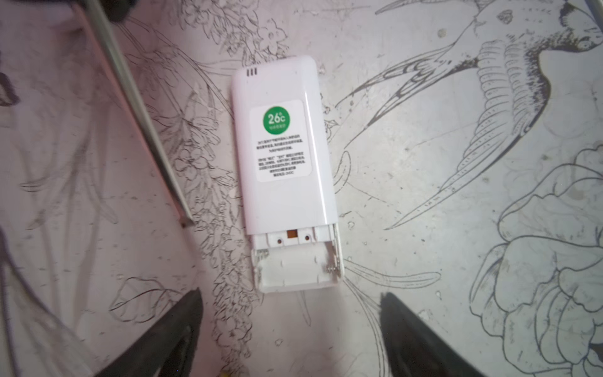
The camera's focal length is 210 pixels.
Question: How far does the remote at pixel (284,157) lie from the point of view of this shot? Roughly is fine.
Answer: 12cm

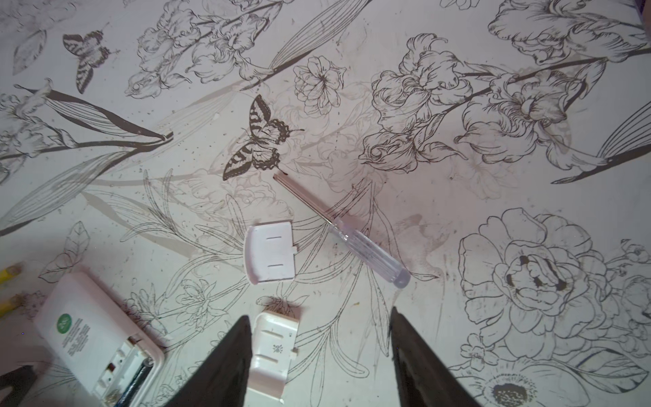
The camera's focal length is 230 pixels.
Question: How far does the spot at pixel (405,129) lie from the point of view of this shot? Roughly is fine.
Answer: 22cm

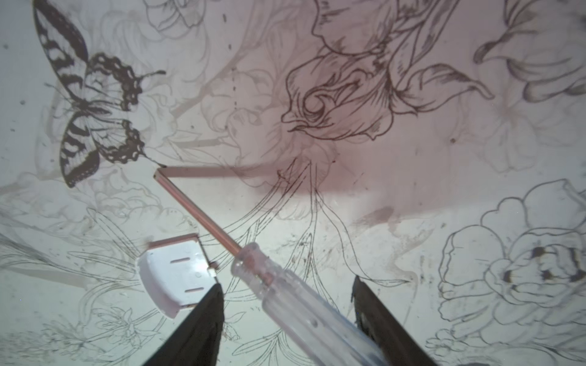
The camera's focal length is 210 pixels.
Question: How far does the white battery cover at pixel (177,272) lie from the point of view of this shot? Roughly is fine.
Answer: 14cm

